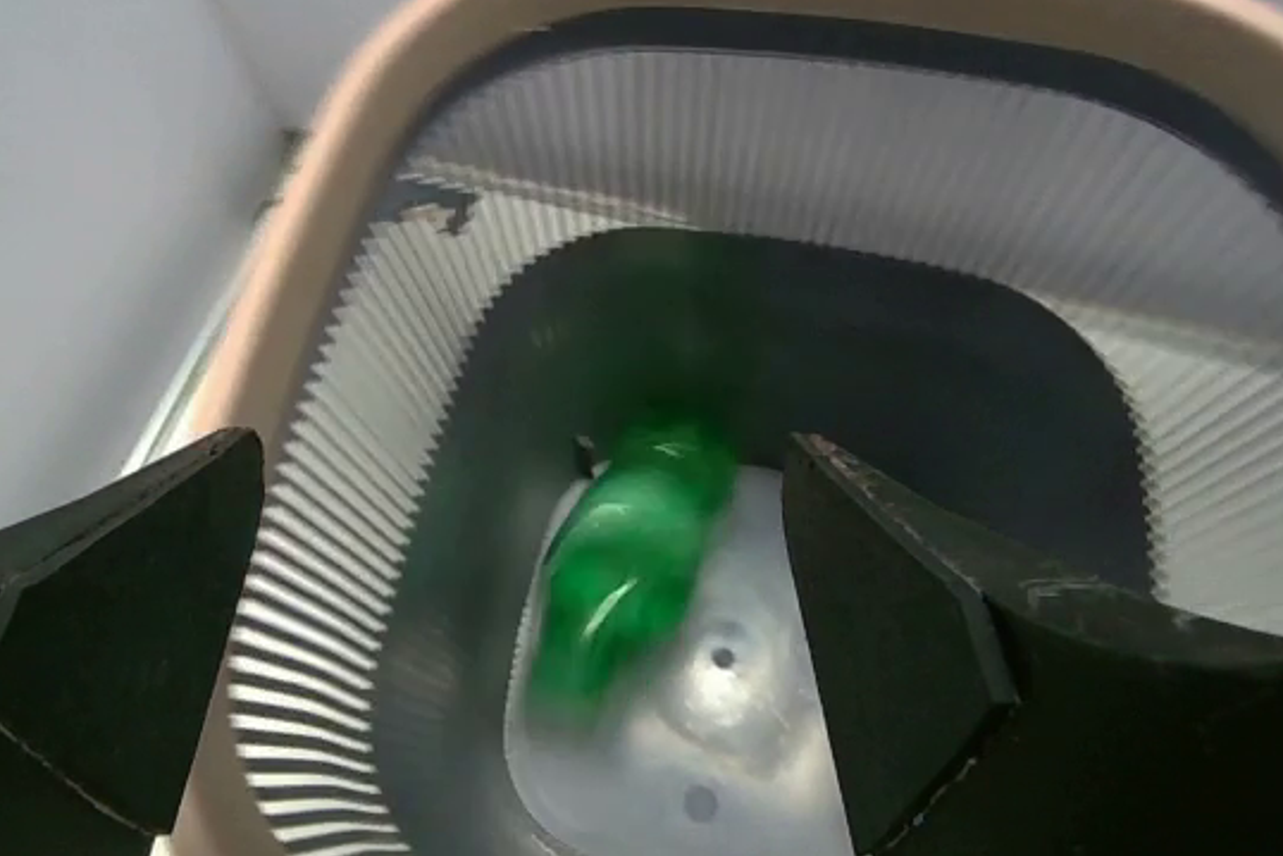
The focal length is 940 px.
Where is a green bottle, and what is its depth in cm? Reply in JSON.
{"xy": [630, 544], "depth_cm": 44.4}
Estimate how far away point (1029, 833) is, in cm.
7.1
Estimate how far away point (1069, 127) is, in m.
0.25
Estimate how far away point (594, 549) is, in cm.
44.6
